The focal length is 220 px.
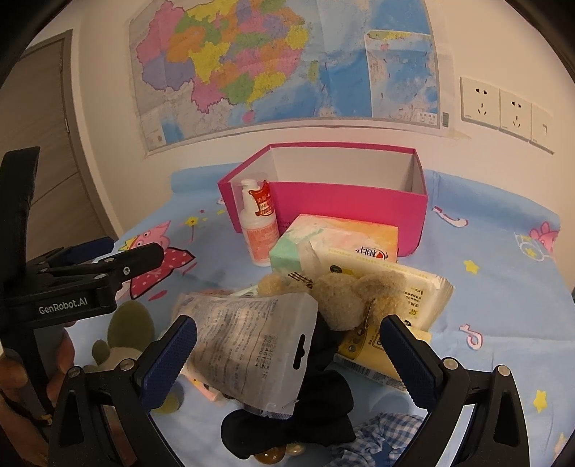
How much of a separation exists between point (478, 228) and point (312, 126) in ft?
1.245

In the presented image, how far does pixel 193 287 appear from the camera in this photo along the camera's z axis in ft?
0.884

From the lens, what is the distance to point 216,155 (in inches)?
22.63

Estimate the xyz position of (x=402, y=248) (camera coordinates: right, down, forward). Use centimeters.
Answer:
(14.6, 1.7, 25.5)

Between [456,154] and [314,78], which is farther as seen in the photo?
[314,78]

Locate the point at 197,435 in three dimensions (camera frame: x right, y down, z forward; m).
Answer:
(-0.075, 0.163, 0.114)

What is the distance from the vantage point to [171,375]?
0.068 meters

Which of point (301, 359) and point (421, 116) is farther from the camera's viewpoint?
point (421, 116)

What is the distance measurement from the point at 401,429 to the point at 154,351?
0.487 ft

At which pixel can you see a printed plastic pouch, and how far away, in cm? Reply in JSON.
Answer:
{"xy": [251, 335], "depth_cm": 13.5}

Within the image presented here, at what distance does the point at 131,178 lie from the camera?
847mm

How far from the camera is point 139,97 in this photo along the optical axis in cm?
55.8

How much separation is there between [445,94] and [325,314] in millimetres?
424

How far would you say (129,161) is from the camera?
785 mm

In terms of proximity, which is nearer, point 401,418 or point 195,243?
point 401,418

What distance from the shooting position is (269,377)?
4.28 inches

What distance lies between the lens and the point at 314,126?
426 millimetres

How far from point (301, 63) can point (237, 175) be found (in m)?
0.270

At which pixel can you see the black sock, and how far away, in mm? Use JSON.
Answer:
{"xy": [298, 429], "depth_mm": 102}
